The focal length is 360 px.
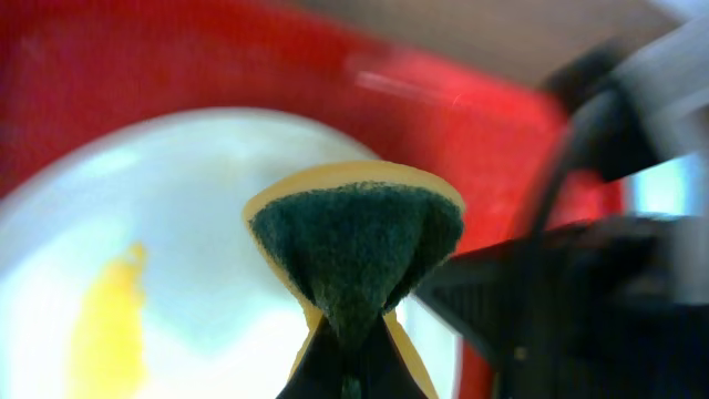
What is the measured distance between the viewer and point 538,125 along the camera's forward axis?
26.7 centimetres

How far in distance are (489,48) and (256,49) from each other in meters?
0.168

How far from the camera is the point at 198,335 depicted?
135 mm

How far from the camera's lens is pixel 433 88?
21.3 centimetres

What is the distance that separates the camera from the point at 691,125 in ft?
0.314

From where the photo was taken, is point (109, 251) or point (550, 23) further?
point (550, 23)

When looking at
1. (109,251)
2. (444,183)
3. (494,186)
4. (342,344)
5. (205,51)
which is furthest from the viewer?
(494,186)

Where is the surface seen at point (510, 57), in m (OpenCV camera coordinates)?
(0.113, -0.105, 0.261)

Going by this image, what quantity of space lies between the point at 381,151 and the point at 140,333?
0.431 feet

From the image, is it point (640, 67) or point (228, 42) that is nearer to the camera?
point (640, 67)

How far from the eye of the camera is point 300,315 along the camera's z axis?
156mm

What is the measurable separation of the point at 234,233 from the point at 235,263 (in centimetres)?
1.2

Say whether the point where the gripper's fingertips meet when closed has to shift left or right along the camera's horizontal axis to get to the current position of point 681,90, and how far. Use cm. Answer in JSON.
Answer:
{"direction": "right", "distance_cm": 8.8}

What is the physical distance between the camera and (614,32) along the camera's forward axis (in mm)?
354

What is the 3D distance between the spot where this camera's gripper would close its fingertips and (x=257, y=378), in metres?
0.073

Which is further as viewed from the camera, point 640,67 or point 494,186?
point 494,186

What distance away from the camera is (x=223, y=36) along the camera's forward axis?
0.495 feet

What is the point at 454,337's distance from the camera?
0.641 feet

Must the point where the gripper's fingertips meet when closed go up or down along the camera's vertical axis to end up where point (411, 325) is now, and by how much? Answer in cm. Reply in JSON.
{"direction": "down", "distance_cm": 3.0}

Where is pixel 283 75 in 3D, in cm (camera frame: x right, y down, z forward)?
(-3.3, -5.7, 16.4)

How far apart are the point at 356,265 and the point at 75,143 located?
0.110m

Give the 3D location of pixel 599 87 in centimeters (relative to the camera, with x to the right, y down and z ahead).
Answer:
(7.3, -3.4, 10.7)

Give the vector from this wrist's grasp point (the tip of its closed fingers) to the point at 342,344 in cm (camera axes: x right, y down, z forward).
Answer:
(-0.2, -0.4, -2.1)

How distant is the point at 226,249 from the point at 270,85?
7.4 cm

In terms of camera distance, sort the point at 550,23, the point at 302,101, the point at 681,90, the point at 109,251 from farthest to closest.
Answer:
the point at 550,23 → the point at 302,101 → the point at 109,251 → the point at 681,90

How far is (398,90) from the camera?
199 millimetres

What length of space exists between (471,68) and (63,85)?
0.214m
